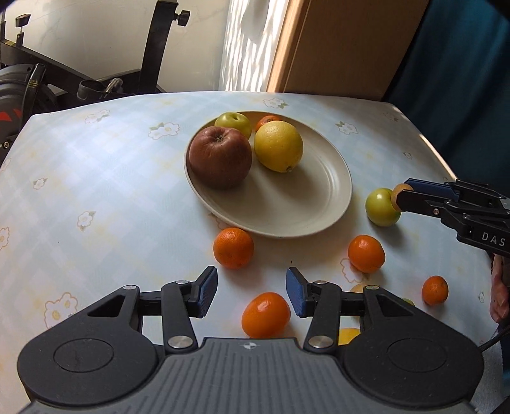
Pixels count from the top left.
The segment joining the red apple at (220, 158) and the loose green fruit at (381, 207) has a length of 188 millimeters.
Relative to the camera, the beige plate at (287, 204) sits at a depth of 263 millimeters.
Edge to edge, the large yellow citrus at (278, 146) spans 59 millimeters.
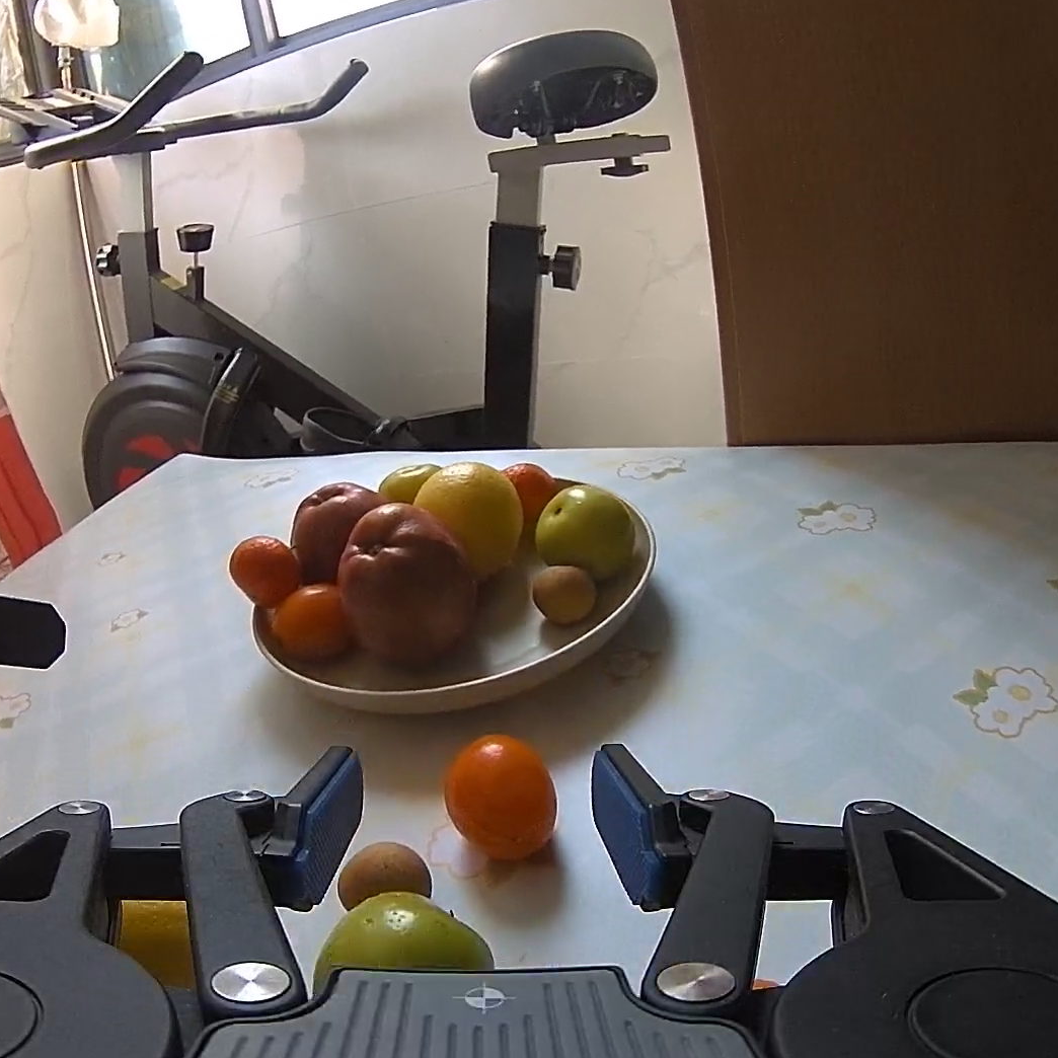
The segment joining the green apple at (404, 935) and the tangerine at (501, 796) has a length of 64 millimeters.
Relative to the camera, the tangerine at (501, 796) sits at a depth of 233 millimeters.
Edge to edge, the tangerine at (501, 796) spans 35 millimeters.
